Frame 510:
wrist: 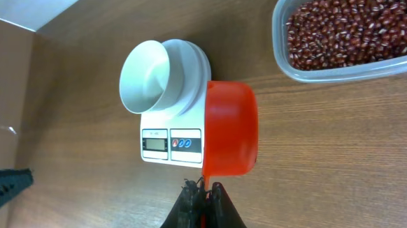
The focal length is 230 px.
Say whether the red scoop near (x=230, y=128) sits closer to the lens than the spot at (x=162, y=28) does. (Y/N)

Y

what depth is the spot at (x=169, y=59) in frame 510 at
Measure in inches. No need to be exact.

13 inches

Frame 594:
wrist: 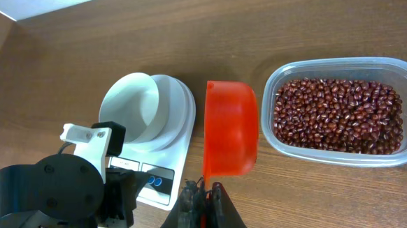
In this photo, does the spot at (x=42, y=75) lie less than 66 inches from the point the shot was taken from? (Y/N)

Y

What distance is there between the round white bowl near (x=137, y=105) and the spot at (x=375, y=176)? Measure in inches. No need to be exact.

14 inches

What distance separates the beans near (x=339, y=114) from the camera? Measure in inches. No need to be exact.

10 inches

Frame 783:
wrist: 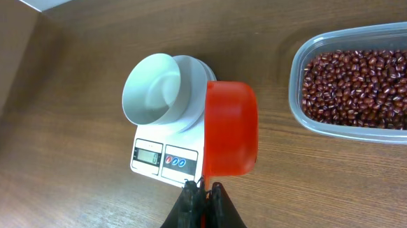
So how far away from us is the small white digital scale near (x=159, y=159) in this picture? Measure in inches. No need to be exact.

16 inches

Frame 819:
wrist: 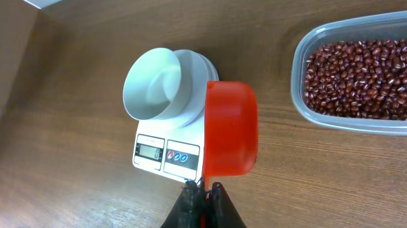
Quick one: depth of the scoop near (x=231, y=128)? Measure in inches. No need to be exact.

4 inches

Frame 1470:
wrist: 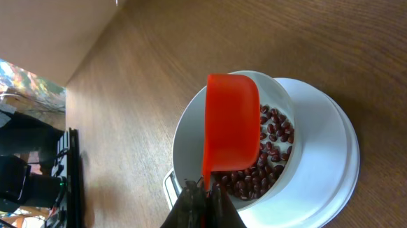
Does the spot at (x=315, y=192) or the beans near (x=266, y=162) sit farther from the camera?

the beans near (x=266, y=162)

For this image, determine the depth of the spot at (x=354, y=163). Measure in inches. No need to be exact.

7 inches

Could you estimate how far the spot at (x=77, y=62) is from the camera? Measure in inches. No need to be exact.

35 inches

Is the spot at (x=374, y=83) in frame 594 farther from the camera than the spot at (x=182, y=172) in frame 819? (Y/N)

N

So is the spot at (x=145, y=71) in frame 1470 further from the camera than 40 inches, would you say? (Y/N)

N

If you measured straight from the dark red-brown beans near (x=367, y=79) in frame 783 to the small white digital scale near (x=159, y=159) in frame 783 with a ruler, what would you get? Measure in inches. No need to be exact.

13 inches

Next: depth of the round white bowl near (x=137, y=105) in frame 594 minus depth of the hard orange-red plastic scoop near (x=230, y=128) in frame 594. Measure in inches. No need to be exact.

12 inches

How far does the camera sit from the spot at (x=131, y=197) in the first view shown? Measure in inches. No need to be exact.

18 inches

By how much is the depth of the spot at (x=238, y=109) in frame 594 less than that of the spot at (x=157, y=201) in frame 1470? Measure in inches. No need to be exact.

9 inches

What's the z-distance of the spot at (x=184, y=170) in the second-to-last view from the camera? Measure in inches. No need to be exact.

14 inches

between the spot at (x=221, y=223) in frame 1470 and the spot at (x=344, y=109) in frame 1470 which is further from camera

the spot at (x=344, y=109) in frame 1470

